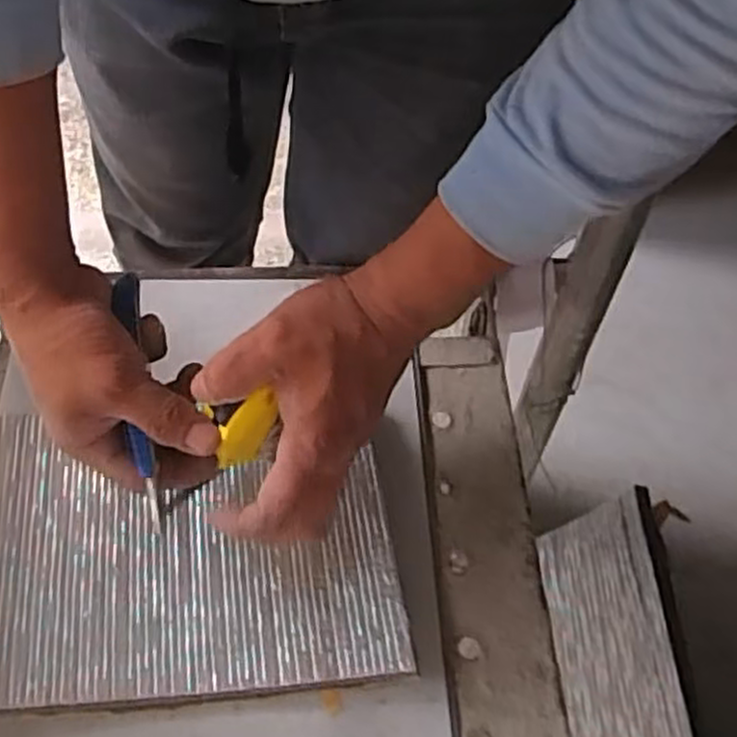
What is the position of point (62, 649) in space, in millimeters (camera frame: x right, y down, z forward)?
(-185, 165, 458)

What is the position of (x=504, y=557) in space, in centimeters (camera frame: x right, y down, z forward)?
(8.0, 11.6, 53.5)

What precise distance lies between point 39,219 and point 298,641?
288 mm

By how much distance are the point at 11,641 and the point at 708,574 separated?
0.82 m

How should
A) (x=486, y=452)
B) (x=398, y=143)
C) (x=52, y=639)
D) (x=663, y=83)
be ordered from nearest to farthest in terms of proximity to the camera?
(x=663, y=83)
(x=52, y=639)
(x=398, y=143)
(x=486, y=452)

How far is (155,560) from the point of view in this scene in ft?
1.61

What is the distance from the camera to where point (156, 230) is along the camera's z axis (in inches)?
25.49

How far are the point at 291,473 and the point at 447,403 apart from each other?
0.720 feet

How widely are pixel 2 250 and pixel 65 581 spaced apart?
22.3 centimetres

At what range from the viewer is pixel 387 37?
0.46 metres

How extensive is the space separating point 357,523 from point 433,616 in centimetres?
7.1

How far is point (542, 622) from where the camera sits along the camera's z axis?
1.691ft

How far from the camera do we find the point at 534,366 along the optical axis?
0.77m

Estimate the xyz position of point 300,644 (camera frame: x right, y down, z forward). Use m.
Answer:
(-0.046, 0.159, 0.478)

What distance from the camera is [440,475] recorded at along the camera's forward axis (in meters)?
0.56

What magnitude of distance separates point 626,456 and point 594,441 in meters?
0.04

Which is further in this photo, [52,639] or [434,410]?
[434,410]

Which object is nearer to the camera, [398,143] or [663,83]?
[663,83]

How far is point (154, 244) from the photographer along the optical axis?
0.67 meters

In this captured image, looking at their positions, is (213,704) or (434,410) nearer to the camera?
(213,704)

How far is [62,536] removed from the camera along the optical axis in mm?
487

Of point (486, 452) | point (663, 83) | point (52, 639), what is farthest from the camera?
point (486, 452)

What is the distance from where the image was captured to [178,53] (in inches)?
17.92
